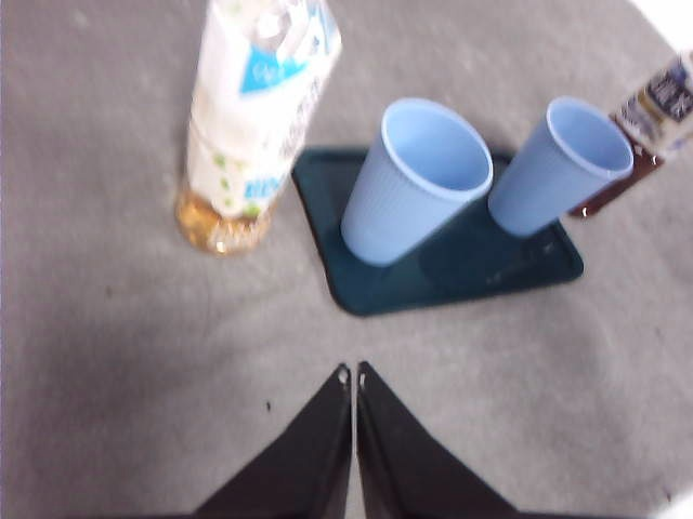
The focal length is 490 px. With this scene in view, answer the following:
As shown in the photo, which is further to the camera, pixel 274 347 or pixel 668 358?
pixel 668 358

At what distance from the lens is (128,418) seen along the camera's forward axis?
27.6 centimetres

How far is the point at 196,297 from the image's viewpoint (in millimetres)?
327

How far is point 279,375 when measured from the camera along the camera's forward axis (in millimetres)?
320

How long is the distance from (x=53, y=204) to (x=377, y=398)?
1.007ft

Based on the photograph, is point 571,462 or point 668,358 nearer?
point 571,462

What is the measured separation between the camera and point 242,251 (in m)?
0.35

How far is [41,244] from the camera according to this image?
0.31 m

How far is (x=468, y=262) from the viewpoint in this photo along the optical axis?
0.43m

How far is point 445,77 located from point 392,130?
0.28 m

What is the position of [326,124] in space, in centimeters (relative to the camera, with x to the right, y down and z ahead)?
(-2.6, -12.7, 46.0)

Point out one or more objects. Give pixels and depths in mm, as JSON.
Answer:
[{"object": "jasmine bottle", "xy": [255, 120], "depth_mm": 246}]

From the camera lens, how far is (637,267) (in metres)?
0.52

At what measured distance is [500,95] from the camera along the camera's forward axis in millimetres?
600

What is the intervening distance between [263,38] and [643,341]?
0.44 m

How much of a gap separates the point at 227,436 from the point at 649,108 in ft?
1.40

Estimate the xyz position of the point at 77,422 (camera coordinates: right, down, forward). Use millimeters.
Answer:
(-149, 87, 266)

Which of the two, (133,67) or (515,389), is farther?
(133,67)
